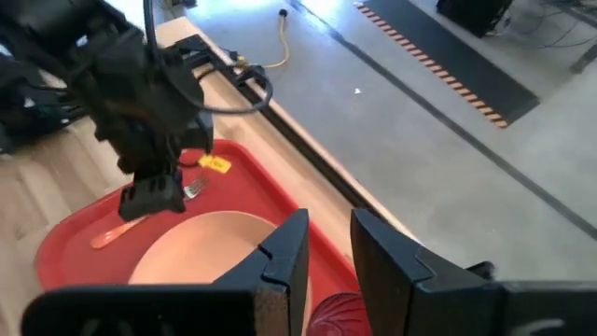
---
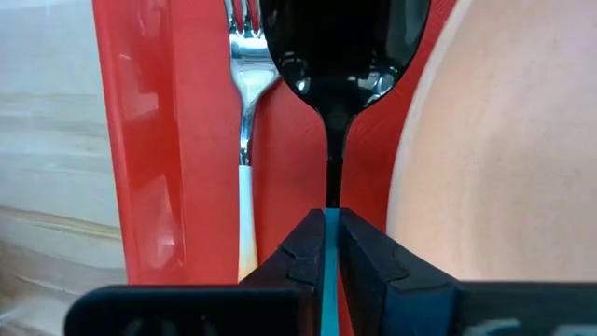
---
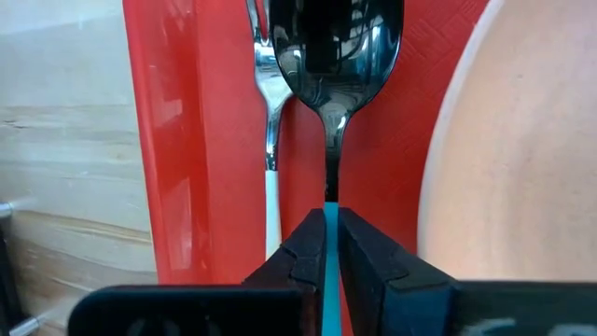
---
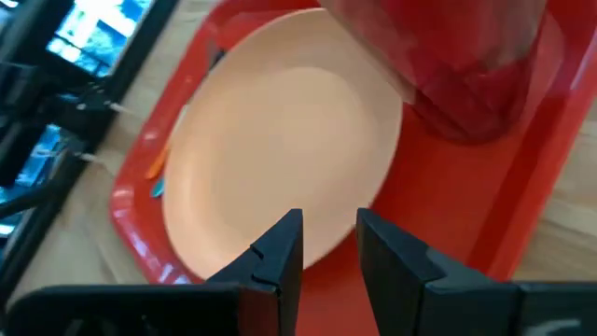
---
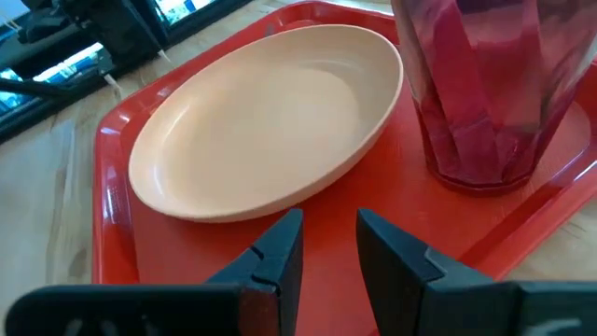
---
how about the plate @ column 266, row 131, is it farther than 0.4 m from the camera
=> No.
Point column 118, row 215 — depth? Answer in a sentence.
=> From where the picture was taken, point column 118, row 215 is about 0.27 m away.
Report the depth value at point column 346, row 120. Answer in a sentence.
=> Relative to the camera, point column 346, row 120 sits at a depth of 0.26 m.
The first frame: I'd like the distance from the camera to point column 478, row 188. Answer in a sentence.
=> The camera is separated from point column 478, row 188 by 1.60 m.
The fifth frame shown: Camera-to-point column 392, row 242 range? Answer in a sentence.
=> Along the camera's viewing axis, point column 392, row 242 is 0.08 m out.
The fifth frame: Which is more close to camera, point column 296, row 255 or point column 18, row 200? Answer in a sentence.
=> Of point column 296, row 255 and point column 18, row 200, the lower depth value goes to point column 296, row 255.
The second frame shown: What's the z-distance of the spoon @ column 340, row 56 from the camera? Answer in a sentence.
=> The distance between the lens and the spoon @ column 340, row 56 is 0.09 m.
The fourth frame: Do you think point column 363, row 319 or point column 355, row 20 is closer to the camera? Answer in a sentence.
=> Of point column 363, row 319 and point column 355, row 20, the shallower in depth is point column 355, row 20.
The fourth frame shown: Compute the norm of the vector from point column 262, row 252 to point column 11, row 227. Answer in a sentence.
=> The distance separating point column 262, row 252 and point column 11, row 227 is roughly 0.79 m.
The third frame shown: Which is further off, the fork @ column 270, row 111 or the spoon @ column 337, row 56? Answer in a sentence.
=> Of the fork @ column 270, row 111 and the spoon @ column 337, row 56, the more remote from the camera is the fork.
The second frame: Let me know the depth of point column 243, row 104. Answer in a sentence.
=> As far as I can tell, point column 243, row 104 is 0.13 m from the camera.
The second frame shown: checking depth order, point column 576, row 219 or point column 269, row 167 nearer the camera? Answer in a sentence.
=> Between point column 576, row 219 and point column 269, row 167, the one more in the foreground is point column 576, row 219.
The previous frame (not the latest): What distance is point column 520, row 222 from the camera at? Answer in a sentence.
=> Point column 520, row 222 sits 0.15 m from the camera.
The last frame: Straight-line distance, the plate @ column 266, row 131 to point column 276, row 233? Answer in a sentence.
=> A string stretched from the plate @ column 266, row 131 to point column 276, row 233 would measure 0.21 m.
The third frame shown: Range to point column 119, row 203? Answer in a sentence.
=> The estimated depth of point column 119, row 203 from the camera is 0.19 m.
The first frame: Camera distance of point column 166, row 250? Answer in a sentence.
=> From the lens, point column 166, row 250 is about 0.45 m away.
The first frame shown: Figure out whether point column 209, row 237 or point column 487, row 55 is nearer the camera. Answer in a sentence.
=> Of the two, point column 487, row 55 and point column 209, row 237, the one nearest the camera is point column 209, row 237.
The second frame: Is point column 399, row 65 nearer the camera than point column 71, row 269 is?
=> Yes.
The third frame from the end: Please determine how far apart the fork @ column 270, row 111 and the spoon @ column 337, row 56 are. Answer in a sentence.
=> The 3D distance between the fork @ column 270, row 111 and the spoon @ column 337, row 56 comes to 0.05 m.
